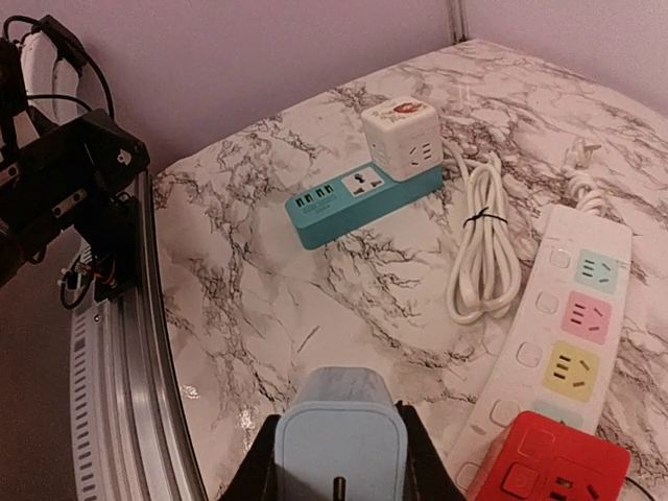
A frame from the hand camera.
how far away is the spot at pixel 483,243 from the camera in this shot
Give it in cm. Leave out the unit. 27.0
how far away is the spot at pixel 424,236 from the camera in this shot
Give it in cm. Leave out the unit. 31.9
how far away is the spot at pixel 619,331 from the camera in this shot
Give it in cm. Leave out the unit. 17.9
